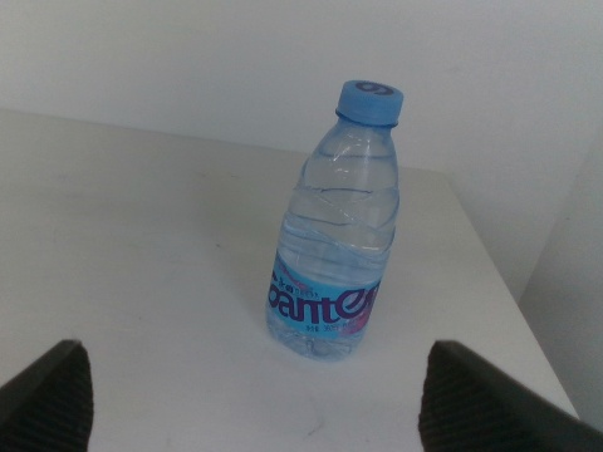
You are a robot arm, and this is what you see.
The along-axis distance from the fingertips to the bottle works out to 0.183 m.
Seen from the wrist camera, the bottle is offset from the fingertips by 0.051 m to the right.
